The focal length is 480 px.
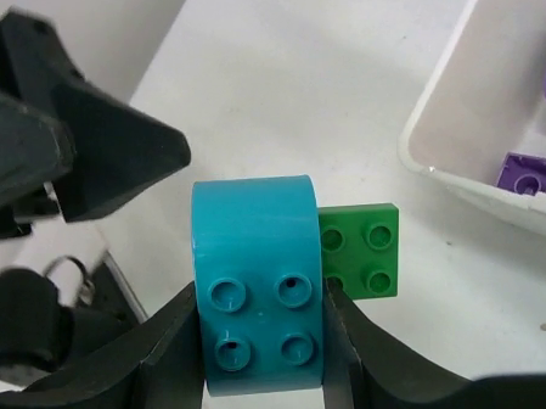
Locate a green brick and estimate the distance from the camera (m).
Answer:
(362,246), 0.145 m

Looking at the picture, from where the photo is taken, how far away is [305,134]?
397 mm

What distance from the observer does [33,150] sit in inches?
5.27

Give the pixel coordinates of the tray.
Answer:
(461, 169)

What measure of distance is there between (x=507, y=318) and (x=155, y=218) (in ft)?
1.174

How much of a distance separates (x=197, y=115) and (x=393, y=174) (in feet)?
0.826

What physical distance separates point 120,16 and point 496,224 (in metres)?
0.552

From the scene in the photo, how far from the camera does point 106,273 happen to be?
20.64 inches

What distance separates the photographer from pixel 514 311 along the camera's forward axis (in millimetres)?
253

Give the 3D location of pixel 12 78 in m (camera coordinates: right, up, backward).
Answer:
(-0.115, 0.055, -0.215)

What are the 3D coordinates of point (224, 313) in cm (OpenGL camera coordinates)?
(-1.2, -2.7, -12.0)

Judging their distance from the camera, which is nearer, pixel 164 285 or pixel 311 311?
pixel 311 311

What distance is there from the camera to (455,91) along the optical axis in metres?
0.231

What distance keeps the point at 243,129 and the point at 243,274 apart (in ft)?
1.132

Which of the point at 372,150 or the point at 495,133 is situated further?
the point at 372,150

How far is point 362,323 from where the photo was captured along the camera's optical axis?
10.3cm

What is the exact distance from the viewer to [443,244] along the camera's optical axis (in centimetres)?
29.1

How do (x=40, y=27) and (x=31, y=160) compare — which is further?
(x=40, y=27)

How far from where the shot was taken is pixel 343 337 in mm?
94

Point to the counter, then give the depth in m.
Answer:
(292, 41), 0.443 m
